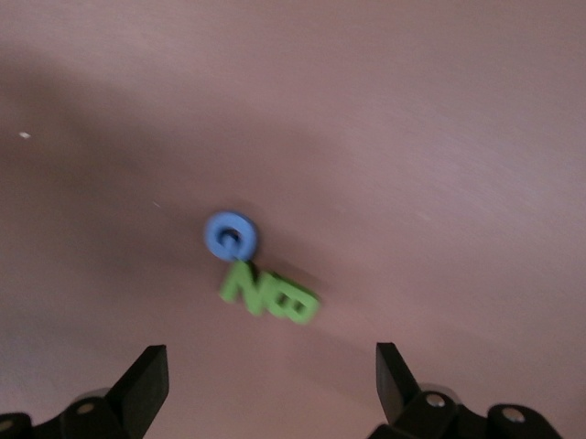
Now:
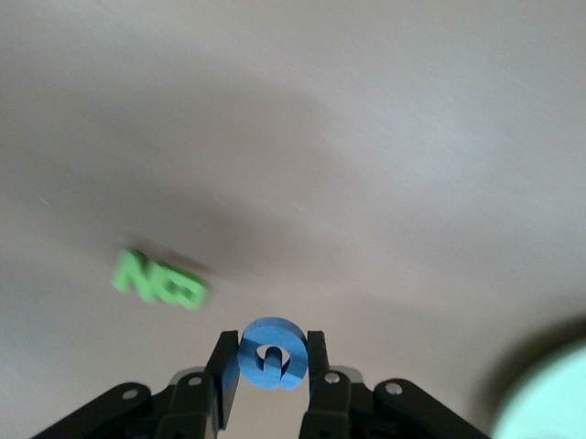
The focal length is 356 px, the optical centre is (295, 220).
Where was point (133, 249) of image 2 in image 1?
[243, 258]
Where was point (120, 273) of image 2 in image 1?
[228, 284]
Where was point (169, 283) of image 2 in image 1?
[280, 296]
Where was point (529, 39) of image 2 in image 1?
out of view
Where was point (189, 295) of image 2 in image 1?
[300, 309]
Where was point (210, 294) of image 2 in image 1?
[320, 309]
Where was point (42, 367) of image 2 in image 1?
hidden
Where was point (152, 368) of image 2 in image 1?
[249, 387]
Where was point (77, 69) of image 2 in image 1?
[207, 77]
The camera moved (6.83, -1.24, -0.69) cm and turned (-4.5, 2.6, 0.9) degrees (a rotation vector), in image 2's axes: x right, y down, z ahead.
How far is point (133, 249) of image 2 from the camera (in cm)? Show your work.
Same point in image 1: (243, 258)
Lens distortion: small
With the camera's turn undone = (243, 258) rotated by (4.5, -2.6, -0.9) degrees = (227, 231)
Parallax in x = 227 - 133 = 94 px
Pixels from centre = 227 - 295 = -68 px
Depth = (focal length * move right - pixels from centre * move ahead) / parallax = (356 * 6.83 - (-68) * (-0.69)) / 94 = (2431.48 - 46.92) / 94 = 2384.56 / 94 = 25.4 cm
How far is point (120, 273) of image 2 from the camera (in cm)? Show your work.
Same point in image 1: (228, 284)
Lens distortion: small
With the camera's turn undone = (228, 284) rotated by (4.5, -2.6, -0.9) degrees = (213, 257)
Parallax in x = 213 - 120 = 93 px
Pixels from centre = 213 - 295 = -82 px
Depth = (focal length * move right - pixels from centre * move ahead) / parallax = (356 * 6.83 - (-82) * (-0.69)) / 93 = (2431.48 - 56.58) / 93 = 2374.9 / 93 = 25.5 cm
